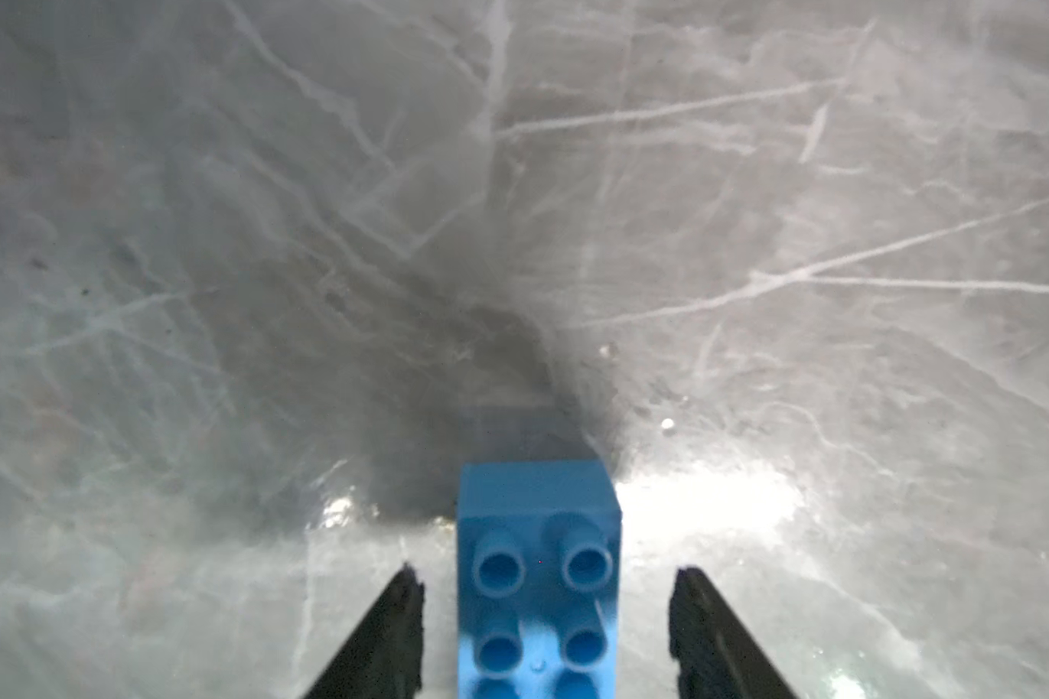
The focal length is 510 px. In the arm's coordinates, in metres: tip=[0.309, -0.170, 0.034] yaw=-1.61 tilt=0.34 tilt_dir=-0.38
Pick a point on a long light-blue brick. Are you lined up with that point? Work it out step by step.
Long light-blue brick: pixel (537, 605)
Where the gripper would land: (556, 594)
Offset right in the picture ≈ -0.004 m
Offset up in the picture ≈ -0.001 m
Picture right, in the arm's axes = (cos(yaw), sin(yaw)) = (cos(-1.61), sin(-1.61)) = (-0.039, -0.999)
Picture up, in the arm's axes = (-sin(yaw), cos(yaw)) = (0.999, -0.039)
Move = offset right * picture right + offset up * picture up = -0.004 * (-0.039, -0.999) + (-0.001) * (0.999, -0.039) = (-0.001, 0.004) m
Target = tip + move = (0.309, -0.170) + (-0.001, 0.004) = (0.308, -0.166) m
Distance to move = sqrt((-0.001)^2 + 0.004^2) = 0.004 m
Lined up (within 0.02 m)? 0.004 < 0.02, so yes
